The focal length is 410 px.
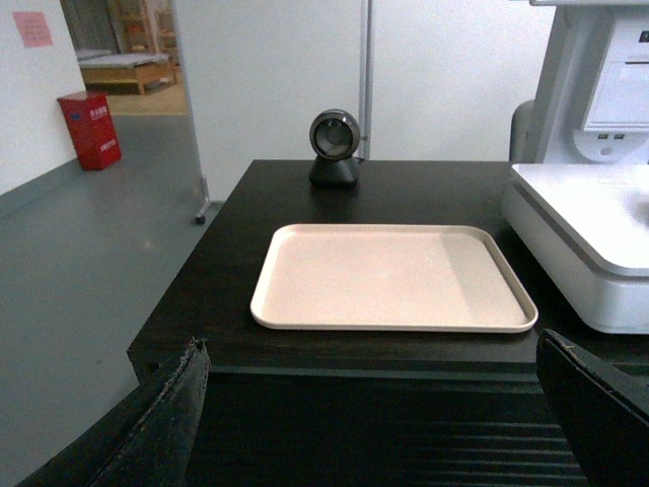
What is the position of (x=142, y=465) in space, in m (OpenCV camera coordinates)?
(-0.035, 0.038, 0.073)

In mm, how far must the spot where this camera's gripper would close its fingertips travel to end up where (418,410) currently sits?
357

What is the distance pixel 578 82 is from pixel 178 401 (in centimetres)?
71.0

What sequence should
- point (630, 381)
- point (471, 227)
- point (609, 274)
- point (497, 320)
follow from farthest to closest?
point (471, 227) > point (497, 320) > point (609, 274) > point (630, 381)

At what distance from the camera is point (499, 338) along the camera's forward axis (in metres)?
0.41

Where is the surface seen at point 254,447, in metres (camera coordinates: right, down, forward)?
(-0.090, 0.221, 0.459)

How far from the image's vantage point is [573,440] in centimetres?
8.9

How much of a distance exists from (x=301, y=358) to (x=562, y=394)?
32.3cm

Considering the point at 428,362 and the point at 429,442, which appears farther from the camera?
the point at 429,442

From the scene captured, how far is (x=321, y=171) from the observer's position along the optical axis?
2.496 ft

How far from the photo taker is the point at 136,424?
0.07 m

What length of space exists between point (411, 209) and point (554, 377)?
599 mm

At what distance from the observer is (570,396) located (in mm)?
90

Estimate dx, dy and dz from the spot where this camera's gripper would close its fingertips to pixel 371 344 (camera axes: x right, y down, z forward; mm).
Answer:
(29, 69, 309)

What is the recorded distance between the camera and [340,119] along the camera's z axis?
0.72 m

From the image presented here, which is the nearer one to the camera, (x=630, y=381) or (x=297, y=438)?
(x=630, y=381)

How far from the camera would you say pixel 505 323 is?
42.7cm

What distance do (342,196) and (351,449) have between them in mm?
424

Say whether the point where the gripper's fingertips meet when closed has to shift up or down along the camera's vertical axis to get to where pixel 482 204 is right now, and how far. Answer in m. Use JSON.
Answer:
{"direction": "up", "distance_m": 0.104}

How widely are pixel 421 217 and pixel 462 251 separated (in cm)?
11.6

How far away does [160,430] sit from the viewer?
0.08 m

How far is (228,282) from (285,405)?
0.17m

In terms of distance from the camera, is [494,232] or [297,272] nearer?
[297,272]

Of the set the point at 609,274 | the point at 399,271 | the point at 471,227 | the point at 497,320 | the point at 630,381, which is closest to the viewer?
the point at 630,381

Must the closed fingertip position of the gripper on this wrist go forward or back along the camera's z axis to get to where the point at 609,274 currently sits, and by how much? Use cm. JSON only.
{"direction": "forward", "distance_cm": 27.6}

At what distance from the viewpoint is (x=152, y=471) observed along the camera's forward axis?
0.08 metres

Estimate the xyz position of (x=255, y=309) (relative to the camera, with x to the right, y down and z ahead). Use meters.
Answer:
(-0.084, 0.061, 0.435)
